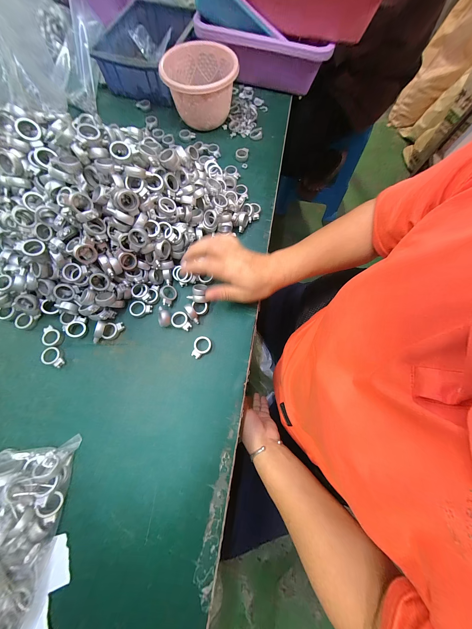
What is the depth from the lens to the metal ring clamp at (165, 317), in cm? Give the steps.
Opposite edges: (164, 307), (164, 327)
Actual span parallel to the image plane ≈ 3.3 cm
Span in pixels = 327 − 307 = 20 px
Focal length ≈ 210 px
Depth = focal length × actual span ÷ span in pixels = 210 × 3.3 ÷ 20 = 34.6 cm
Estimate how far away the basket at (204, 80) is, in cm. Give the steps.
Opposite edges: (200, 40), (200, 131)
Actual span parallel to the image plane ≈ 18.7 cm
Span in pixels = 131 − 40 = 91 px
Depth = focal length × actual span ÷ span in pixels = 210 × 18.7 ÷ 91 = 43.2 cm
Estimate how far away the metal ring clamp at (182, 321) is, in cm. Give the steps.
Opposite edges: (171, 324), (191, 324)
Actual span parallel to the image plane ≈ 3.2 cm
Span in pixels = 191 − 171 = 20 px
Depth = focal length × actual span ÷ span in pixels = 210 × 3.2 ÷ 20 = 33.6 cm
